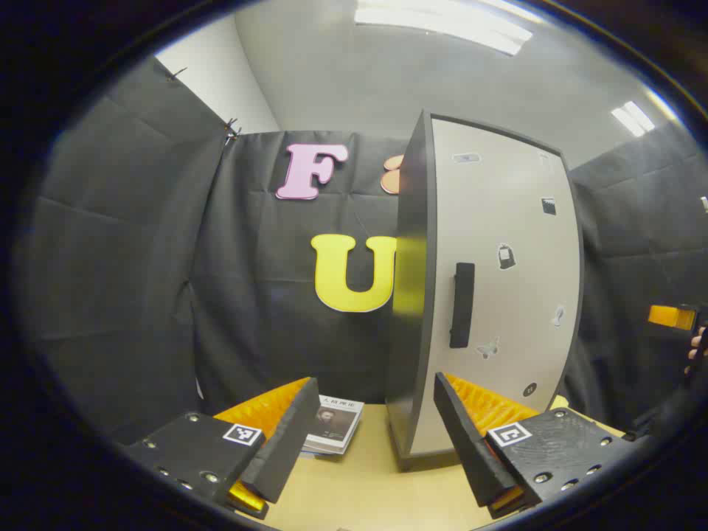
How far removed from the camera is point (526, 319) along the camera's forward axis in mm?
345

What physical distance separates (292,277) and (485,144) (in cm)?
76.5

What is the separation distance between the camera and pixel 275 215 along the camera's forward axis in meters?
0.891

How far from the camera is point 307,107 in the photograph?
213.7 cm

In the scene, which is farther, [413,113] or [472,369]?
[413,113]

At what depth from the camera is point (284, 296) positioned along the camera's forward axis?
2.730 feet

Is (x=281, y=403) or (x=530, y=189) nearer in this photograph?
(x=281, y=403)

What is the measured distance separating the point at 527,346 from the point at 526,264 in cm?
18.6

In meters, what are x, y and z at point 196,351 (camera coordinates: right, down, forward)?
(-0.653, 0.388, 0.743)

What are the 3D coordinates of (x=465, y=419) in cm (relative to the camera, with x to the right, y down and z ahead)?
(5.2, 8.5, 8.1)

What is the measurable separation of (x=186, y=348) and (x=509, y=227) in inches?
42.95

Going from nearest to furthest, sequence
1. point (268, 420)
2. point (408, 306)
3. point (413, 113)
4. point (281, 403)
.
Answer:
point (268, 420) → point (281, 403) → point (408, 306) → point (413, 113)

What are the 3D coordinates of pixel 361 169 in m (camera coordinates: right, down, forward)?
(0.027, -0.484, 0.974)

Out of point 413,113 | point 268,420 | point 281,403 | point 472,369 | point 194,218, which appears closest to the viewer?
point 268,420

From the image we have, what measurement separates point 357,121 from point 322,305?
2515mm

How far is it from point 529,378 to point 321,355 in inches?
26.94

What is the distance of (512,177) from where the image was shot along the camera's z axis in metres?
0.376

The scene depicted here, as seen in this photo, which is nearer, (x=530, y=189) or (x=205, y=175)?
(x=530, y=189)

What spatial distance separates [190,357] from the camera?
695mm

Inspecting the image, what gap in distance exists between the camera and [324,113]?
7.256ft

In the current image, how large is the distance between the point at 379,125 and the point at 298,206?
211.7 cm

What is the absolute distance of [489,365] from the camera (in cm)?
33.9

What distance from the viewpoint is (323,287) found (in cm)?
83.8
